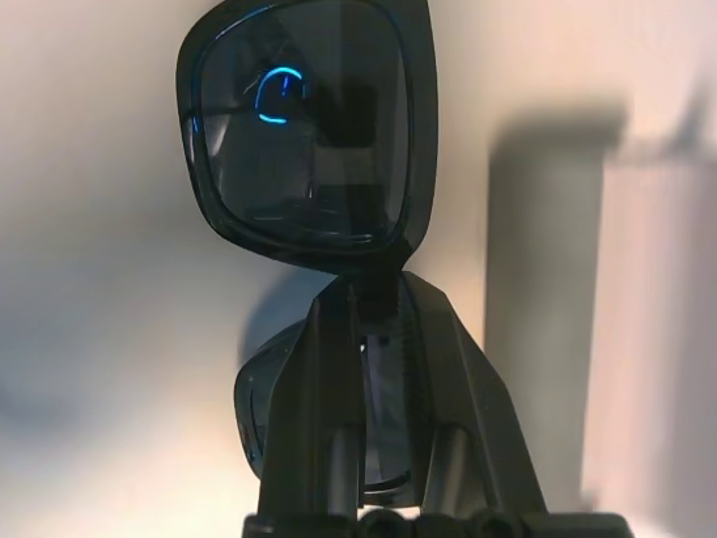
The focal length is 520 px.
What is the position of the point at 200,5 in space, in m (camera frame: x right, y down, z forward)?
(-0.041, -0.068, 0.129)

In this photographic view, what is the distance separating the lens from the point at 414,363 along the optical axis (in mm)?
96

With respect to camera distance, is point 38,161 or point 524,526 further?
point 38,161

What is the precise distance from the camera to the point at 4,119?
0.123m

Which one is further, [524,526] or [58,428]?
[58,428]

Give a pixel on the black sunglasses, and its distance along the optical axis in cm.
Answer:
(309, 128), 11.4 cm

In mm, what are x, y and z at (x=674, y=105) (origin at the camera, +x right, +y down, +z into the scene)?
(121, -63, 200)

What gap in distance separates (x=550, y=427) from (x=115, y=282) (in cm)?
15.3

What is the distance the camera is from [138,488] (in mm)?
153

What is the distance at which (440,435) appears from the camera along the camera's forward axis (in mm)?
81

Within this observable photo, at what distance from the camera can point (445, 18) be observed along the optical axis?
15.2 centimetres

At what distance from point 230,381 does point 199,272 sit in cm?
3.6

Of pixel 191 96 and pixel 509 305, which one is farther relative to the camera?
pixel 509 305

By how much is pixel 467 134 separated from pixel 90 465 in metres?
0.151

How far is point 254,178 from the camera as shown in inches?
4.63

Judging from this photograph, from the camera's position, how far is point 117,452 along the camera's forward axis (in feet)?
0.489

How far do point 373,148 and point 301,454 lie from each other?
68 mm

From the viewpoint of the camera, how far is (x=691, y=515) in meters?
0.233
